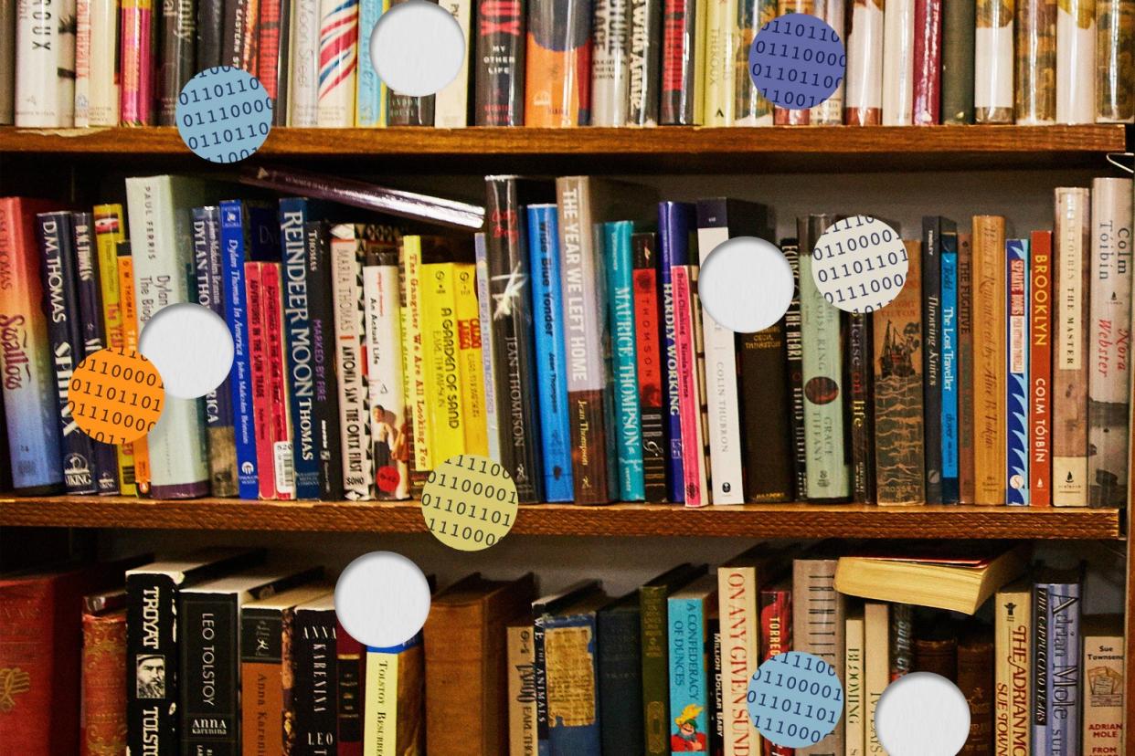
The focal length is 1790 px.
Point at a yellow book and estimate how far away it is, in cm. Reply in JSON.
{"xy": [441, 361], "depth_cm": 134.2}
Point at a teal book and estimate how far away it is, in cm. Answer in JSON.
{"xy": [623, 360], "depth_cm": 131.8}
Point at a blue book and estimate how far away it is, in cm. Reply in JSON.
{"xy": [672, 257], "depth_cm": 130.4}
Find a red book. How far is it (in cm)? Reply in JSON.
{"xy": [1040, 372], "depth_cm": 127.3}
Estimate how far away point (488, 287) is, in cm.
132.3
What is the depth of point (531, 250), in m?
1.321
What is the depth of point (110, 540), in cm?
158.3
